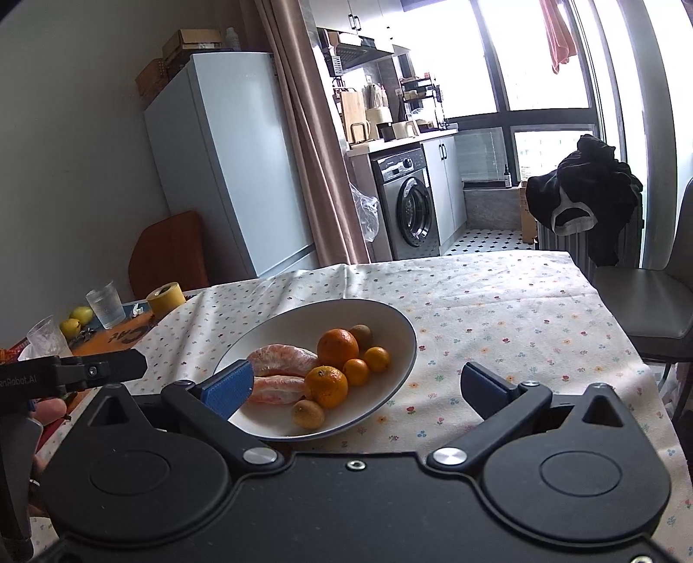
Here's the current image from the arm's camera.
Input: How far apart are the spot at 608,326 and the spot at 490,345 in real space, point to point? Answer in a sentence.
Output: The real-world distance between the spot at 608,326 and the spot at 490,345 is approximately 140mm.
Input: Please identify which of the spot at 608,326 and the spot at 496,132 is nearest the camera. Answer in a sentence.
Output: Of the spot at 608,326 and the spot at 496,132, the camera is closer to the spot at 608,326.
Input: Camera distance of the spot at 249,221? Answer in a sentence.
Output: In camera coordinates, the spot at 249,221 has a depth of 1086mm.
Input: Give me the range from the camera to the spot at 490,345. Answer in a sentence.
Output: From where the picture was taken, the spot at 490,345 is about 304mm away.
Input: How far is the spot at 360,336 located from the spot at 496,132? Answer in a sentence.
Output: The distance from the spot at 360,336 to the spot at 496,132 is 2711mm.
